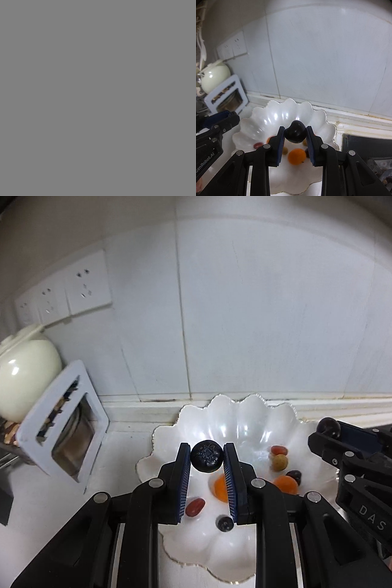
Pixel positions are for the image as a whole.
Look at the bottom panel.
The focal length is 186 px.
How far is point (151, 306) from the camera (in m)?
0.239
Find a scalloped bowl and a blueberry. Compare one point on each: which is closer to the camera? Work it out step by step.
Scalloped bowl: at (239, 413), depth ≈ 32.1 cm
Blueberry: at (207, 457), depth ≈ 11.1 cm
Comparison: 11.1 < 32.1
Answer: blueberry
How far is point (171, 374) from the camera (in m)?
0.319
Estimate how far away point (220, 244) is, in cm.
17.9
